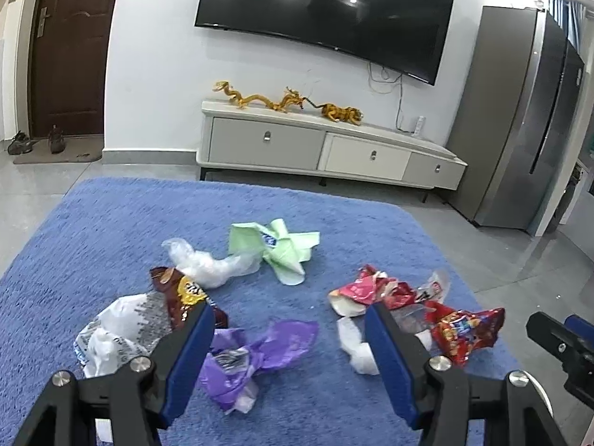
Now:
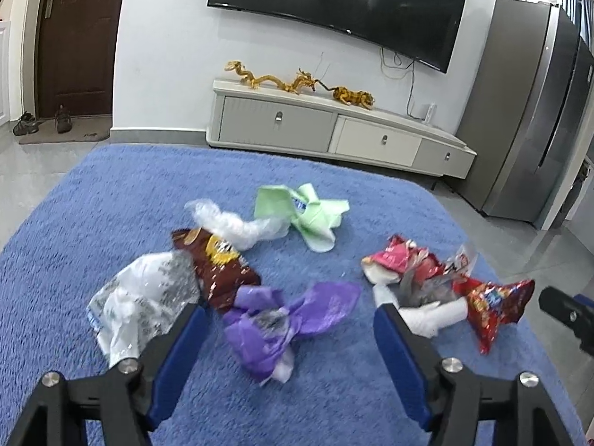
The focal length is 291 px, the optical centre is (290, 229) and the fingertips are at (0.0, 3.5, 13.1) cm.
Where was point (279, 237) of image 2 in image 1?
[251, 272]
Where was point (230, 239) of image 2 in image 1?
[202, 278]
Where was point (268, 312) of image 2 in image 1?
[228, 352]
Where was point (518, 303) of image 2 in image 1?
[491, 330]
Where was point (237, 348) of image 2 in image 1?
[203, 382]
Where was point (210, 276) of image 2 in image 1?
[181, 316]
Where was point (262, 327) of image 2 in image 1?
[223, 365]
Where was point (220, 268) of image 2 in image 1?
[189, 309]
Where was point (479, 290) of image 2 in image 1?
[450, 319]
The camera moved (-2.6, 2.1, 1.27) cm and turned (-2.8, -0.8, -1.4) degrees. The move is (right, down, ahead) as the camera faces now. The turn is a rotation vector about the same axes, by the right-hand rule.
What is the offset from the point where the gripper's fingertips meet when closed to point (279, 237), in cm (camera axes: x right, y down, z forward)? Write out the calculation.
Same point in image 1: (251, 272)
Lens distortion: small
Corrected for the turn = (251, 272) rotated by (2.8, 0.8, 1.4) degrees = (254, 257)
Parallax in x = 254 - 279 = -25 px
Pixels from centre = 254 - 290 = -36 px
Depth = (focal length · move right - pixels from centre · move ahead) / parallax = (291 · (-2.6) - (-36) · 1.27) / (-25) = (-756.6 - (-45.72)) / (-25) = -710.88 / (-25) = 28.4 cm
Right of the camera = (x - centre x) · depth / focal length = (279 - 290) · 28.4 / 291 = -1.1 cm
Down from the camera = (y - centre y) · depth / focal length = (237 - 229) · 28.4 / 291 = 0.8 cm
From the fingertips = (right, down, depth) - fingertips = (-1.1, 0.8, 28.4) - (0.0, 3.5, 13.1) = (-1.1, -2.7, 15.3) cm
Would closing now pinch that exact spot? no
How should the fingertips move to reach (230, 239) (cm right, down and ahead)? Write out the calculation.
Same point in image 1: (202, 278)
Lens distortion: too large to triangulate
Estimated depth ≈ 24.6 cm
Right of the camera = (x - centre x) · depth / focal length = (230 - 290) · 24.6 / 291 = -5.1 cm
Down from the camera = (y - centre y) · depth / focal length = (239 - 229) · 24.6 / 291 = 0.8 cm
From the fingertips = (right, down, depth) - fingertips = (-5.1, 0.8, 24.6) - (0.0, 3.5, 13.1) = (-5.1, -2.7, 11.5) cm
Would closing now pinch that exact spot? no
